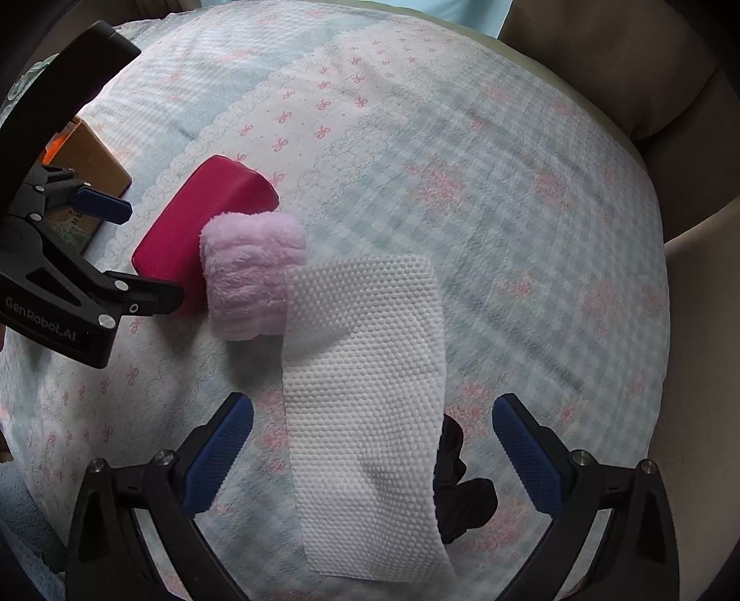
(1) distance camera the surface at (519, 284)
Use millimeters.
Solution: It's roughly 172mm from the lens.
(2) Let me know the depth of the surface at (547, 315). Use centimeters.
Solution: Close to 16.7cm.
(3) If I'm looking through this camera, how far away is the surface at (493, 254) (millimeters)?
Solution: It's roughly 176mm from the lens.
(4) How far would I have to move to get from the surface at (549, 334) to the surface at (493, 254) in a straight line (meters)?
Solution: About 0.068m, straight-line.
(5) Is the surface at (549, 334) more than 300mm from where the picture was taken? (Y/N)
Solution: N
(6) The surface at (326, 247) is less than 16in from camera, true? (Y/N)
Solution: Y
